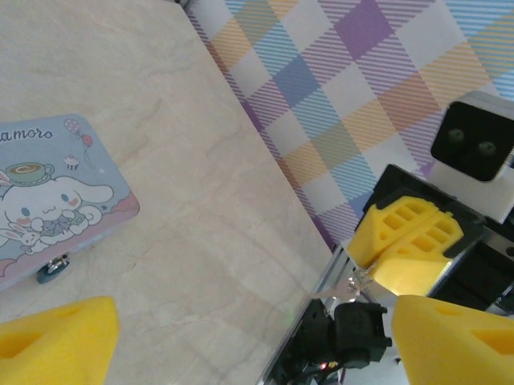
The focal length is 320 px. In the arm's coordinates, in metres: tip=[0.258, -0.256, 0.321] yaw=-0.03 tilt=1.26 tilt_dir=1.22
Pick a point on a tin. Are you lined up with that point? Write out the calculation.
Tin: pixel (56, 192)
Spot straight below the gripper: below the image
Offset right in the image ≈ -0.040 m
Offset up in the image ≈ 0.151 m
Image right, in the arm's axes = (cos(yaw), sin(yaw)) = (cos(-0.03), sin(-0.03)) = (1.000, -0.030)
Image up, in the arm's axes = (-sin(yaw), cos(yaw)) = (0.030, 1.000)
Move = offset right · image right + offset up · image up = -0.040 · (1.000, -0.030) + 0.151 · (0.030, 1.000) = (-0.035, 0.152) m
New position = tip + move = (0.258, -0.256) + (-0.035, 0.152) = (0.223, -0.104) m
Distance to move = √((-0.035)² + 0.152²) = 0.156 m
Lined up (within 0.02 m)? 0.156 ≥ 0.02, so no
